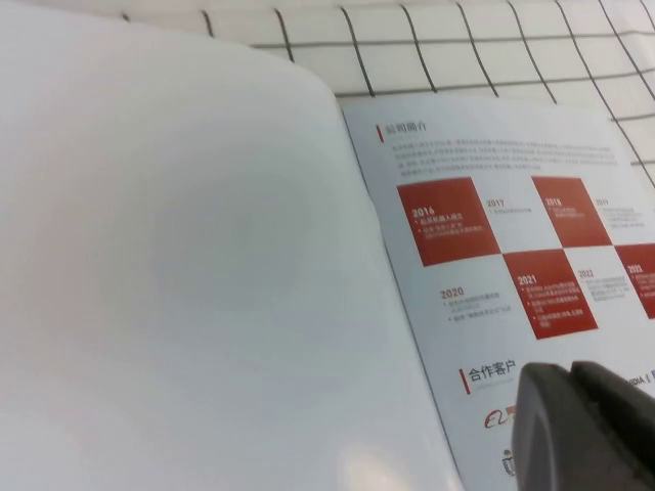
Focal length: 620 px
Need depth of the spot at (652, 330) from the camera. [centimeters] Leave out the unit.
38
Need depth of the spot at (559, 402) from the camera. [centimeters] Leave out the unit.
9
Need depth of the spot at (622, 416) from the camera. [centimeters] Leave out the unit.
9
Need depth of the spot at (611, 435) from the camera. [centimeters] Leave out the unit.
9
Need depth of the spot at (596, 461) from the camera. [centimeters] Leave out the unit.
8
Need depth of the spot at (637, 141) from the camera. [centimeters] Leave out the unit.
49
